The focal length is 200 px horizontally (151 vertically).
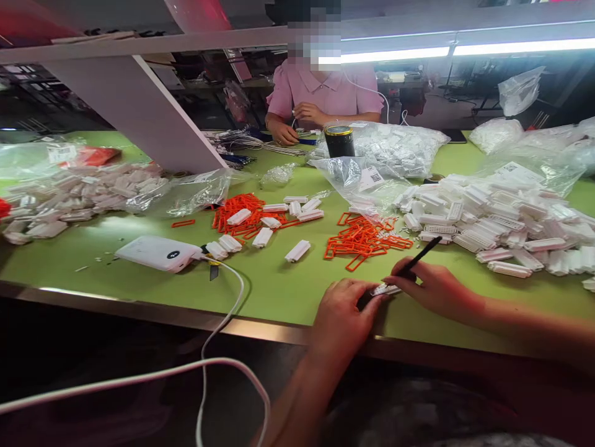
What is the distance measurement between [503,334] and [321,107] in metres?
1.085

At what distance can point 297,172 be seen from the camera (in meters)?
0.617

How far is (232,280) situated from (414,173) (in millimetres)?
507

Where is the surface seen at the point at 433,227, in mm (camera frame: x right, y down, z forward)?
(255, 11, 330)

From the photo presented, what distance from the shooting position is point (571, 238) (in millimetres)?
222

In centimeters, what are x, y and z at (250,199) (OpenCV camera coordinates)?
(-11.2, -7.9, 57.2)

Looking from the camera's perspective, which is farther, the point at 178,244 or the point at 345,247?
the point at 178,244

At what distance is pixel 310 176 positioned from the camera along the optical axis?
0.603m

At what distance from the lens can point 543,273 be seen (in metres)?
0.223

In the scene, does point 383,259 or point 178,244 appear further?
point 178,244

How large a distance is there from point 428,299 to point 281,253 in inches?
10.85

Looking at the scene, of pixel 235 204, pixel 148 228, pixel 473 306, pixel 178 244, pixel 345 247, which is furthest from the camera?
pixel 148 228

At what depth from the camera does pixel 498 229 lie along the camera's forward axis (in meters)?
0.266

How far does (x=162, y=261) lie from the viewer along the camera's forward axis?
0.445 metres

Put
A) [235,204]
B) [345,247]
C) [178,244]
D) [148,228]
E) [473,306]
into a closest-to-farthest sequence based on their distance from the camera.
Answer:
[473,306] → [345,247] → [178,244] → [235,204] → [148,228]

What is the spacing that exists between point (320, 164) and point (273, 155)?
0.412m

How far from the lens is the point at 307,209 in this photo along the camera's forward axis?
473mm

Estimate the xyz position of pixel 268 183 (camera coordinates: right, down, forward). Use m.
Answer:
(-0.075, -0.150, 0.616)

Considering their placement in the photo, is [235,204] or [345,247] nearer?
[345,247]

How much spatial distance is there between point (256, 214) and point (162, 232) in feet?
0.729

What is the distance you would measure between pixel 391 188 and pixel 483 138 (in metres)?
0.426

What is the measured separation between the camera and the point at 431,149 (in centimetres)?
48.1

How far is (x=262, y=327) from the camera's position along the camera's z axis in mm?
327
